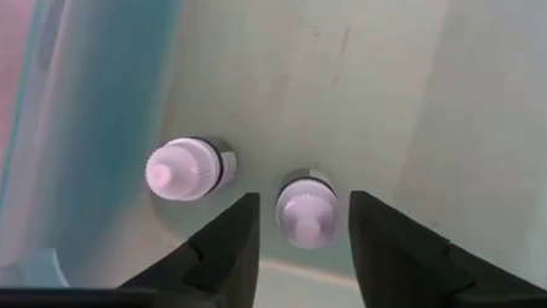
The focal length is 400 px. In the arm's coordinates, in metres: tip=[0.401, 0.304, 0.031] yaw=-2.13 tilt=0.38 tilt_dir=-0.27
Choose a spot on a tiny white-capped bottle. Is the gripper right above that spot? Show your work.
Tiny white-capped bottle: at (190, 166)
Where the gripper would land: (308, 207)
Error right in the picture ≈ -0.030 m
Error up in the picture ≈ 0.012 m
Picture right, in the arm's axes = (cos(yaw), sin(yaw)) = (cos(-2.13), sin(-2.13)) = (-0.531, -0.848)
Picture up, in the arm's axes = (-sin(yaw), cos(yaw)) = (0.848, -0.531)
Move = error right × picture right + error up × picture up = -0.030 × (-0.531, -0.848) + 0.012 × (0.848, -0.531) = (0.026, 0.019) m
Goal = tip + move = (0.401, 0.304) + (0.026, 0.019) = (0.427, 0.323) m
Length of the move = √(0.026² + 0.019²) = 0.032 m
Lined up (within 0.02 m)? 0.032 ≥ 0.02, so no
